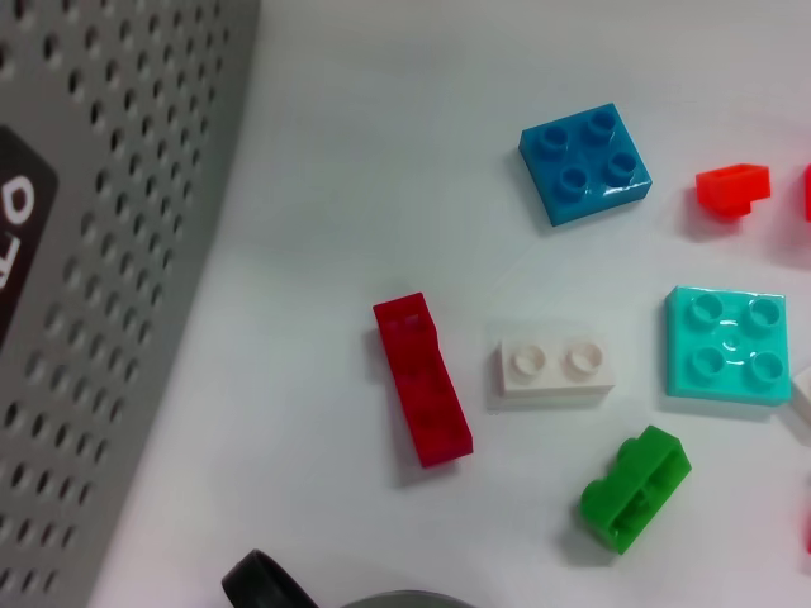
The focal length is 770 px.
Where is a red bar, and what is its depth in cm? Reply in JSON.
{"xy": [421, 397], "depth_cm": 21.9}
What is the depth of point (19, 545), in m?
0.160
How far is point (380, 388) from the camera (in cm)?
22.8
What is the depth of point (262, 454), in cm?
22.2
